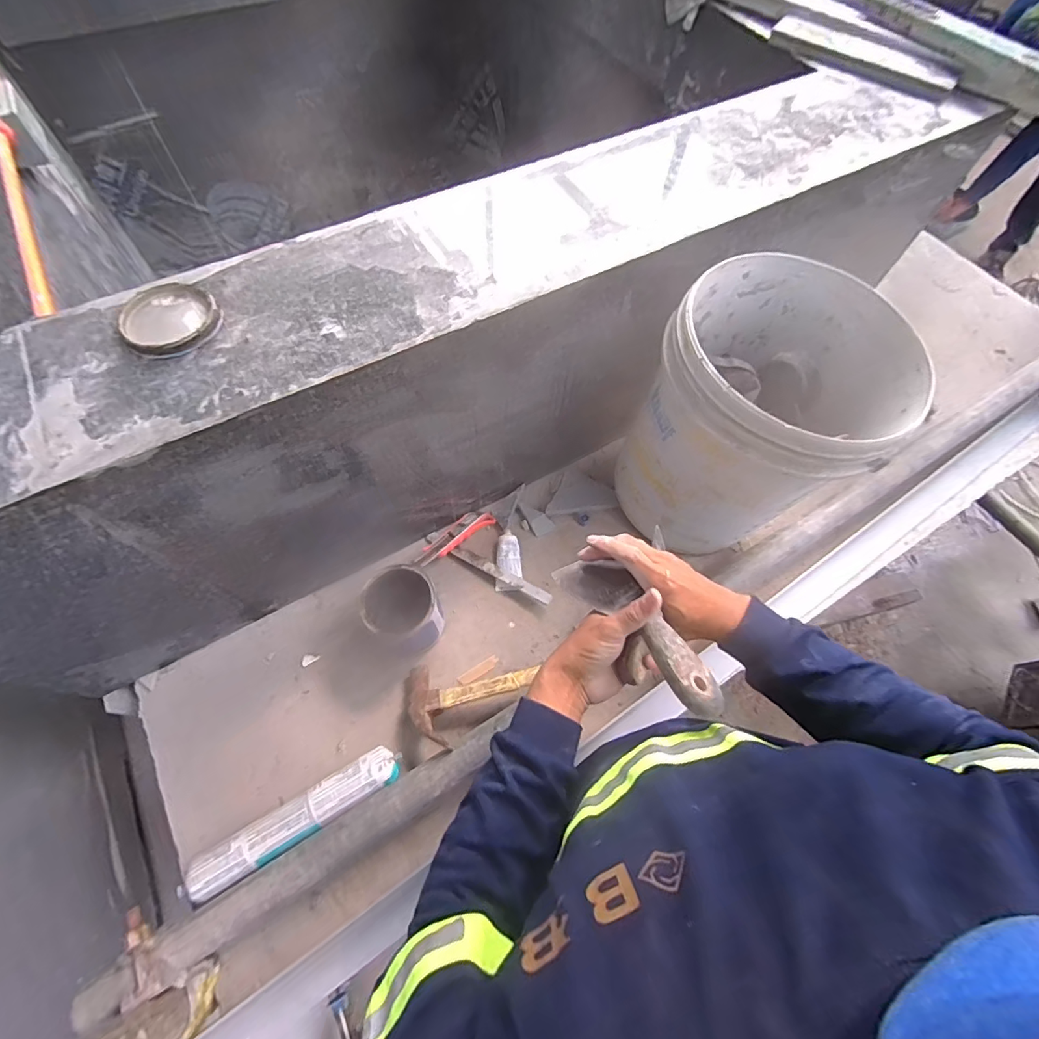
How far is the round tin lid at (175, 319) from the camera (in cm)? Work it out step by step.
Opposite edges: (117, 319), (221, 319)
Physical size ≈ 10.0 cm
Size in the image = 221 - 117 = 104 px
Focal length ≈ 480 px
Depth = focal length × physical size / size in the image = 480 × 10.0 / 104 = 46.2 cm
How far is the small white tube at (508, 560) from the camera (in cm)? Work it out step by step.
Opposite edges: (509, 529), (510, 591)
Physical size ≈ 10.3 cm
Size in the image = √((510 - 509)² + (591 - 529)²) = 62 px
Depth = focal length × physical size / size in the image = 480 × 10.3 / 62 = 79.7 cm
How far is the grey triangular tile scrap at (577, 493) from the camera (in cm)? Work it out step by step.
Opposite edges: (545, 508), (617, 503)
Physical size ≈ 13.0 cm
Size in the image = √((617 - 545)² + (508 - 503)²) = 72 px
Depth = focal length × physical size / size in the image = 480 × 13.0 / 72 = 86.7 cm
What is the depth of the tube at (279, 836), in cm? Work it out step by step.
Opposite edges: (185, 890), (397, 757)
Physical size ≈ 33.0 cm
Size in the image = √((397 - 185)² + (890 - 757)²) = 250 px
Depth = focal length × physical size / size in the image = 480 × 33.0 / 250 = 63.4 cm
